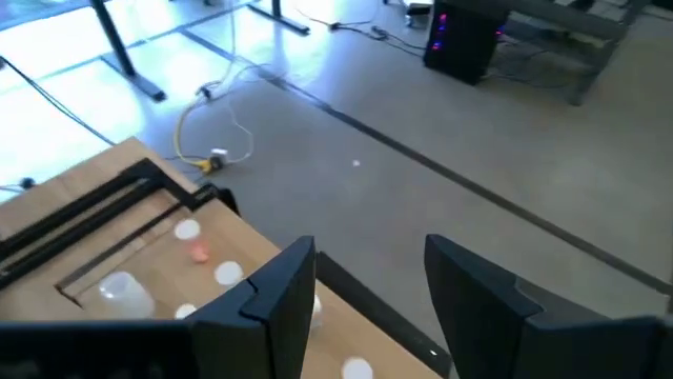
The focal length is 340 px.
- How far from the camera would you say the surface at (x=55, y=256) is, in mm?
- Approximately 575 millimeters.
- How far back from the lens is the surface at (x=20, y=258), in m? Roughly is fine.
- Close to 0.56 meters.
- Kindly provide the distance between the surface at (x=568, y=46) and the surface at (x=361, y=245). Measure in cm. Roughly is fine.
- Estimated: 231 centimeters.
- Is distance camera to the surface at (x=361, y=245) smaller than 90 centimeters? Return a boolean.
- false
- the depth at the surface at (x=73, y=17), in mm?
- I'd estimate 2943 millimeters.
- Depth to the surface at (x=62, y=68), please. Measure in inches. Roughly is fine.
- Around 96 inches.
